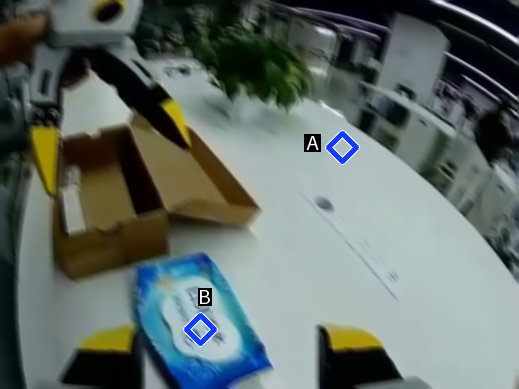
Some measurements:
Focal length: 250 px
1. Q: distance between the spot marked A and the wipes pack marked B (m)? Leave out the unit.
0.74
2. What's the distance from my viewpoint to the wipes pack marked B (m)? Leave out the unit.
0.24
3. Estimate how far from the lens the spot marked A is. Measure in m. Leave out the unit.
0.82
